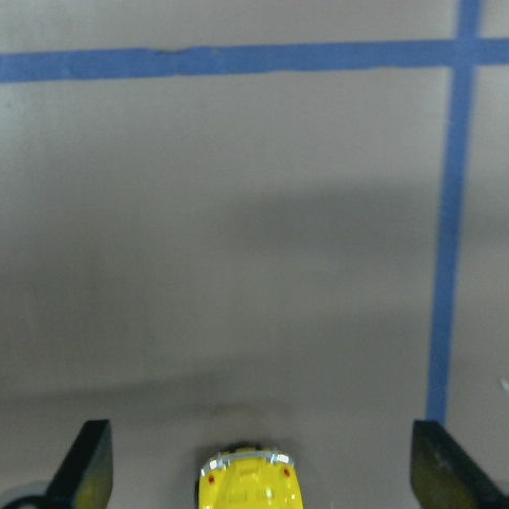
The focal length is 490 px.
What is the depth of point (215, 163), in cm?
19.6
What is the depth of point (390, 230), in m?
0.207
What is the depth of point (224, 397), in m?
0.220
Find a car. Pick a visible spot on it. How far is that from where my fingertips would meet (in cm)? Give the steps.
Where the fingertips would meet: at (257, 432), depth: about 16.0 cm
Car: at (247, 485), depth: about 20.2 cm
Ahead = object depth - fingertip depth = 20.2 - 16.0 = 4.2 cm
Right of the fingertips: about -0.1 cm
Down from the fingertips: about 3.7 cm
Total distance = sqrt(ahead^2 + right^2 + down^2) = sqrt(4.2^2 + (-0.1)^2 + 3.7^2) = 5.6 cm
